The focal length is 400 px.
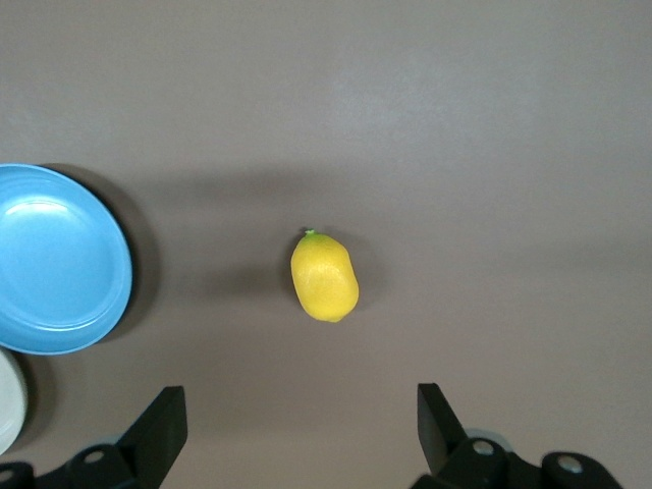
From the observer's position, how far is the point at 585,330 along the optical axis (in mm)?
427

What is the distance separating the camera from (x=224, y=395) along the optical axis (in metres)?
0.452

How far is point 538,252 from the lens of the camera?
0.407 m

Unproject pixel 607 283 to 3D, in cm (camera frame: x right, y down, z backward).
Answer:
(29.6, 4.0, -41.4)

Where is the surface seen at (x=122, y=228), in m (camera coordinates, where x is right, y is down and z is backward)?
(-0.214, -0.018, -0.407)

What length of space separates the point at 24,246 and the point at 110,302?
0.104 meters

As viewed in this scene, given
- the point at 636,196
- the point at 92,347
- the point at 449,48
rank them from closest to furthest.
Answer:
the point at 449,48 < the point at 636,196 < the point at 92,347

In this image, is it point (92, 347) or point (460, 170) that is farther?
point (92, 347)

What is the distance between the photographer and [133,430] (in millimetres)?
116

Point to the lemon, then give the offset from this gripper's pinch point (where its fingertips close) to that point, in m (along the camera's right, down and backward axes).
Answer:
[325,279], offset (0.008, -0.030, -0.192)

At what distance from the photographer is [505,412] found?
0.452 m

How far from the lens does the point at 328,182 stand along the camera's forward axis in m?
0.393

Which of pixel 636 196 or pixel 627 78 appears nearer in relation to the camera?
pixel 627 78

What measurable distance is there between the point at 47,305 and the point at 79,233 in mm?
90

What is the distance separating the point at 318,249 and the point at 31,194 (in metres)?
0.294

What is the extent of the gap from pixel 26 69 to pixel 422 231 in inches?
16.27

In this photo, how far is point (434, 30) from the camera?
358 mm

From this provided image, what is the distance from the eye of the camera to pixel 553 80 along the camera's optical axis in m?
0.367
